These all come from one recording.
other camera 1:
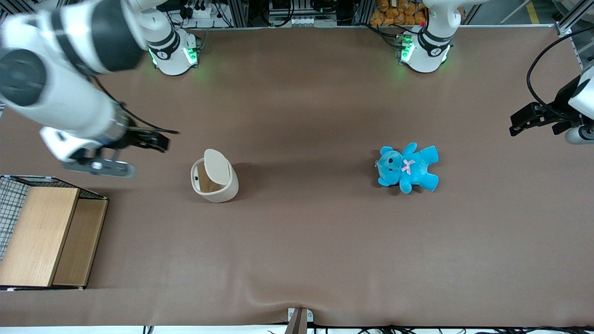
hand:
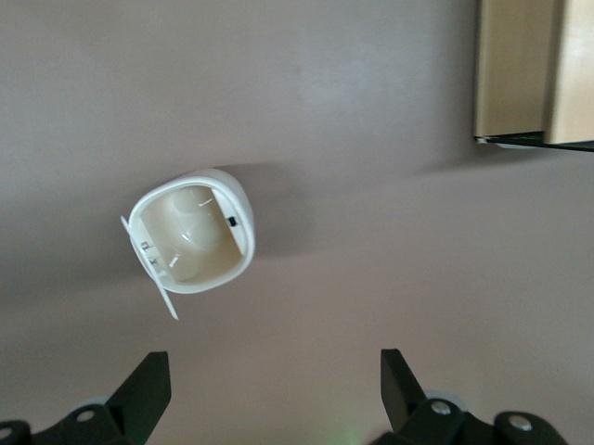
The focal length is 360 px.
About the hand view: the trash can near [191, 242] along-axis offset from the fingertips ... 37 centimeters
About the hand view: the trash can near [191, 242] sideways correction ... Left by 15 centimeters
